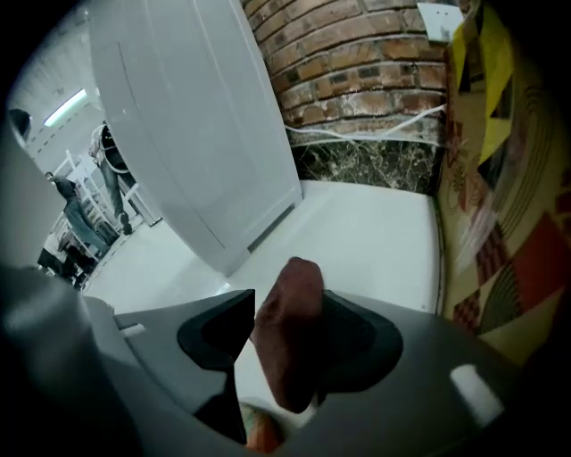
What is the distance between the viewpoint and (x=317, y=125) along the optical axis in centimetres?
31.9

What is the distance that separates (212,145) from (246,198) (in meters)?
0.10

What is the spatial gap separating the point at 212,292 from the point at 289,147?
0.33 meters

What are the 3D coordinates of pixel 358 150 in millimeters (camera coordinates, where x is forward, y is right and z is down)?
(280, 174, -182)

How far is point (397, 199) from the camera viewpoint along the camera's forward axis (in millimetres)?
246

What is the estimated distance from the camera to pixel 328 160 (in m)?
0.35

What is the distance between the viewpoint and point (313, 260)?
0.685ft

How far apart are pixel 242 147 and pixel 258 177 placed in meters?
0.06

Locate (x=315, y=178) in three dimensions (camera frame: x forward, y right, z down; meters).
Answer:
(0.418, 0.092, -0.153)

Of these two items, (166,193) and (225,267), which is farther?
(225,267)

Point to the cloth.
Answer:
(290,330)

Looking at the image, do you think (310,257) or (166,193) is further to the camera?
(310,257)

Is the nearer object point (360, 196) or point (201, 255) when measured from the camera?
point (201, 255)

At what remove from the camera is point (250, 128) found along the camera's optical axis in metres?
0.20

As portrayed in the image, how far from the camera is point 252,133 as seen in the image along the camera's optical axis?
20.4 centimetres

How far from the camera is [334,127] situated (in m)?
0.29

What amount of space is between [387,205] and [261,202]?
0.26 m

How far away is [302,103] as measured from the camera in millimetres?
297
